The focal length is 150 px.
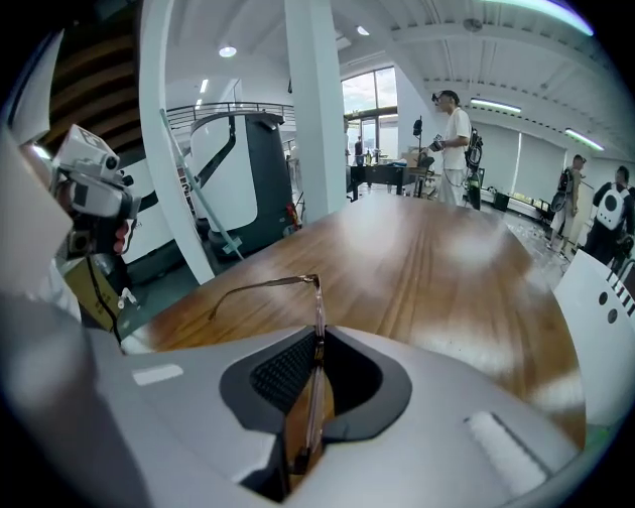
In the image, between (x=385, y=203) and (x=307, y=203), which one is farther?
(x=307, y=203)

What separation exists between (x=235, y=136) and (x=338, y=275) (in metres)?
1.129

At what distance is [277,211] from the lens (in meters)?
1.169

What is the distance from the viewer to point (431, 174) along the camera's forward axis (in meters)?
2.085

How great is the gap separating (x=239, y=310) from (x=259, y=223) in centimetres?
102.9

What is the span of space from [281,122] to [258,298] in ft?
4.424

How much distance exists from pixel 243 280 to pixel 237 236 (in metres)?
0.956

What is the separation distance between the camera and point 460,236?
29.7 centimetres

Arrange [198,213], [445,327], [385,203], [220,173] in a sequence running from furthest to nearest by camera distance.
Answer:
[198,213] > [220,173] > [385,203] > [445,327]

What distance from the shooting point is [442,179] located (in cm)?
120.8

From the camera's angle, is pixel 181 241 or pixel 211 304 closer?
pixel 211 304

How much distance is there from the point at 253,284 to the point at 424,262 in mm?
297

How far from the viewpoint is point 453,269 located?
21.0 cm

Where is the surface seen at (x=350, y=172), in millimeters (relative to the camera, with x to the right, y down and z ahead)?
(306, -762, 1306)

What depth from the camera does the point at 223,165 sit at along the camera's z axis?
2.695 feet

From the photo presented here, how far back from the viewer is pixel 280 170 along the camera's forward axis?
1069 millimetres

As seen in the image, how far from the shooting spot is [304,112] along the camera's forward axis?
2.349ft

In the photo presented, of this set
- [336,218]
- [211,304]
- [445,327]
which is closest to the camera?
[445,327]

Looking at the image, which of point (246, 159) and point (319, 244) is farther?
point (246, 159)

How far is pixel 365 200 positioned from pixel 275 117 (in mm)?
977

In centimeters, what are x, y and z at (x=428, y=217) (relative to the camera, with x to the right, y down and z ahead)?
(35.3, -11.6, 41.1)

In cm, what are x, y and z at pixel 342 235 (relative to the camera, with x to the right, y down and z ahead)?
(5.8, -4.4, 35.1)

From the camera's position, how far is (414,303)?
173 mm
